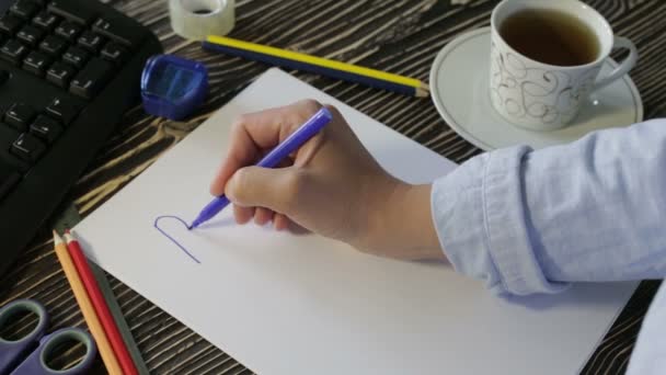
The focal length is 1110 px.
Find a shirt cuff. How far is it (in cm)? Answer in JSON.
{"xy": [490, 224], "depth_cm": 68.3}
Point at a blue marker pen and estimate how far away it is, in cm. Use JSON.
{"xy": [273, 159], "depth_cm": 71.8}
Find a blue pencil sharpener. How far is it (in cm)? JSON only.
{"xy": [173, 86], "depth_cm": 78.4}
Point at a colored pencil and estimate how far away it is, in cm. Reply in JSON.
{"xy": [316, 66], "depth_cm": 81.1}
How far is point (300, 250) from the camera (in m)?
0.72
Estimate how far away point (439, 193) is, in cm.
70.4
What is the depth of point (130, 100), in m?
0.78
